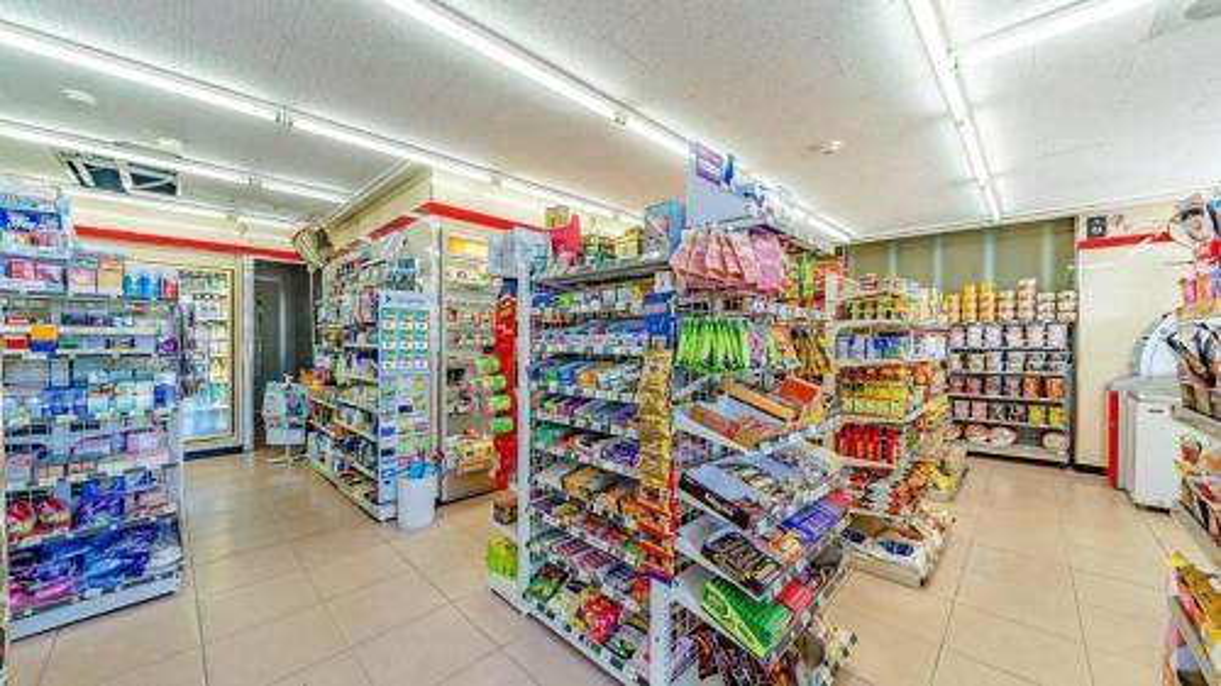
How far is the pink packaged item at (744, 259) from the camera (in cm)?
174.1
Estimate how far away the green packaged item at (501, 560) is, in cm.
292.8
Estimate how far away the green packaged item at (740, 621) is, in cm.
167.5
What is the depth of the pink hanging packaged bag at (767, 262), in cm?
187.3
